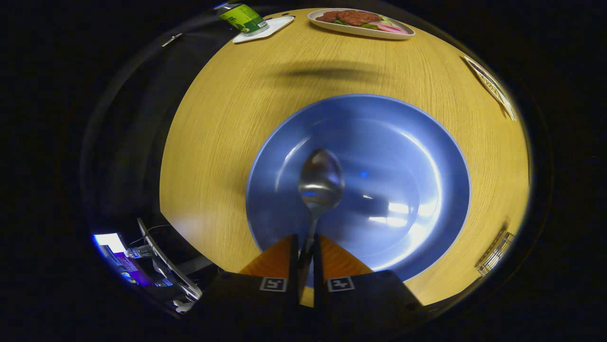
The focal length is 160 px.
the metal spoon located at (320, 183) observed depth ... 13.1 cm.
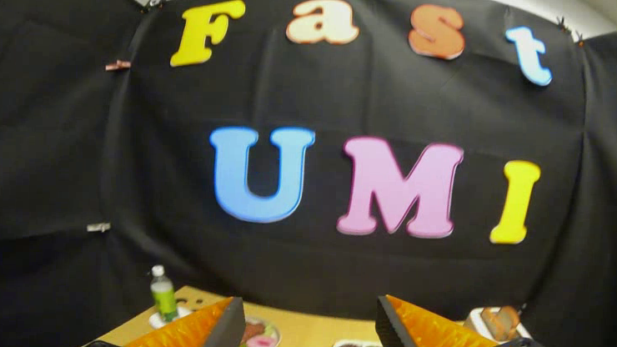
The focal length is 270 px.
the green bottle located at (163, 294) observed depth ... 58.5 cm.
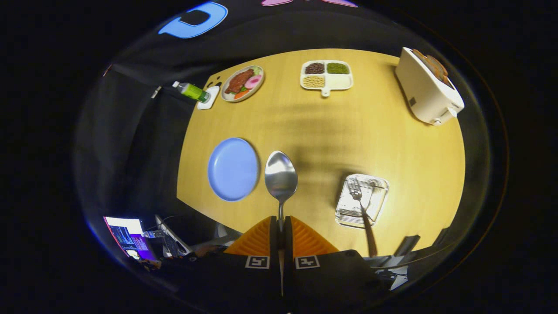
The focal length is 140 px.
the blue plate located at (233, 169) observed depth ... 41.4 cm.
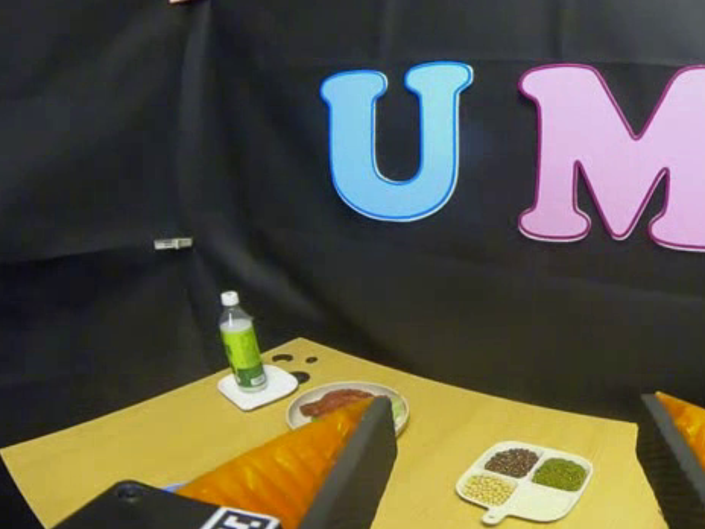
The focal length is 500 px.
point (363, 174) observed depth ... 94.1 cm.
